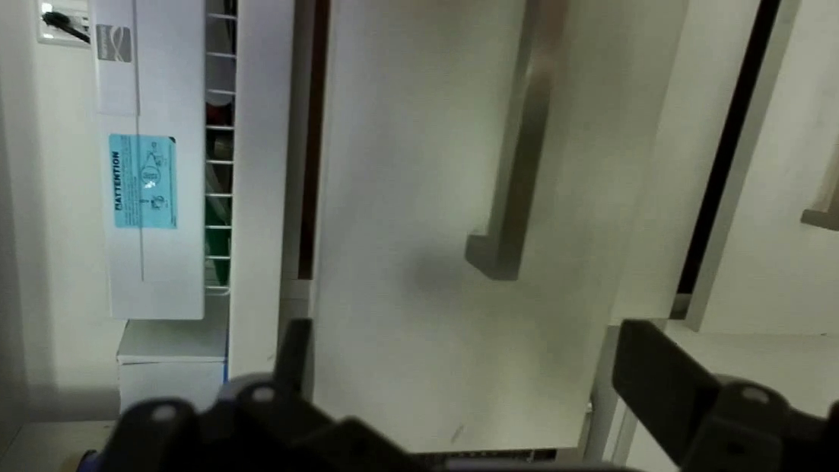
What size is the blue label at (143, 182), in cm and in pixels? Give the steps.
Actual size: about 9.1 cm
Endpoints: (142, 135), (144, 227)
Size in pixels = sqrt((144 - 142)^2 + (227 - 135)^2) = 92 px
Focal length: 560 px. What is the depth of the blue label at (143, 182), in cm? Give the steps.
Distance from the camera = focal length * actual size / size in pixels = 560 * 9.1 / 92 = 55.4 cm
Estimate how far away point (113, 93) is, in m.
0.525
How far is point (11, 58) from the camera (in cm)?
89.4
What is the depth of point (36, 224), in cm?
98.7
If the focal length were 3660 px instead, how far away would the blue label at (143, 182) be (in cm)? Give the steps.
Distance from the camera = focal length * actual size / size in pixels = 3660 * 9.1 / 92 = 362.0 cm
